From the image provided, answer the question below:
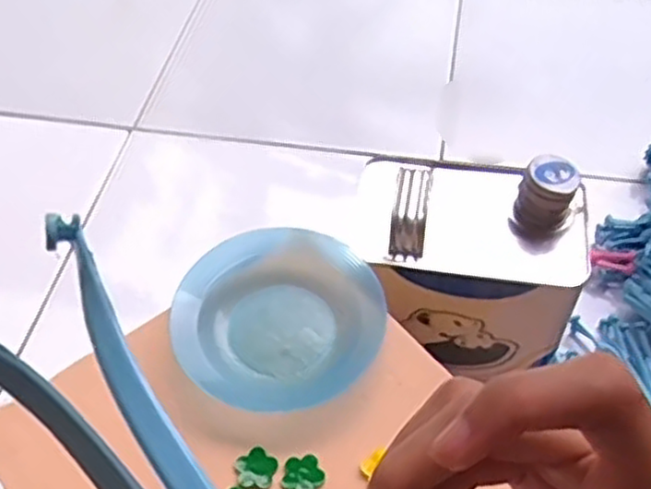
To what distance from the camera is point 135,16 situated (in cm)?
110.5

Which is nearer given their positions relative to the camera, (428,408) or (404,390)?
(428,408)

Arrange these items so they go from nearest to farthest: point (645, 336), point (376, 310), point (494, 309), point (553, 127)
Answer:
point (376, 310) → point (494, 309) → point (645, 336) → point (553, 127)

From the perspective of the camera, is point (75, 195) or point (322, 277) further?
point (75, 195)

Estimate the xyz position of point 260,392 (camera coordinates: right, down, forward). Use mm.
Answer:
(-39, 88, 436)

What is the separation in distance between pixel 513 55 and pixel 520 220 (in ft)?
2.842

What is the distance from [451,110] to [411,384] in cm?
117.5

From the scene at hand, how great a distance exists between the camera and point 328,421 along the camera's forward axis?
42.9cm

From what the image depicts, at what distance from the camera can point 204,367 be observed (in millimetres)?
433

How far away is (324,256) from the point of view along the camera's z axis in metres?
0.479

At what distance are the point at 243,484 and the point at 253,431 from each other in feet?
0.104

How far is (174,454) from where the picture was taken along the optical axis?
21.1 cm

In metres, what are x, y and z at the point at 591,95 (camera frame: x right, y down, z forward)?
(0.460, -0.257, 1.270)

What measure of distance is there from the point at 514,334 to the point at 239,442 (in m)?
0.230

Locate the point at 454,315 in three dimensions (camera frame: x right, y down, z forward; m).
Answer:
(0.095, 0.052, 0.540)

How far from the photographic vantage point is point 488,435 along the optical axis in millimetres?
159

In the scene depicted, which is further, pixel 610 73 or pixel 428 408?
pixel 610 73

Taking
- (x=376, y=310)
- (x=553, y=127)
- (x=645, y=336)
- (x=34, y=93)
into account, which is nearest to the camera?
(x=376, y=310)

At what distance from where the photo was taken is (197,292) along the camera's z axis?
0.457 metres

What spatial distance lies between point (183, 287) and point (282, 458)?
121 millimetres

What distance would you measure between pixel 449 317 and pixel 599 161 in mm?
989

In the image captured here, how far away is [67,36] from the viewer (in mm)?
1071

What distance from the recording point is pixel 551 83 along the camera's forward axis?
1293mm
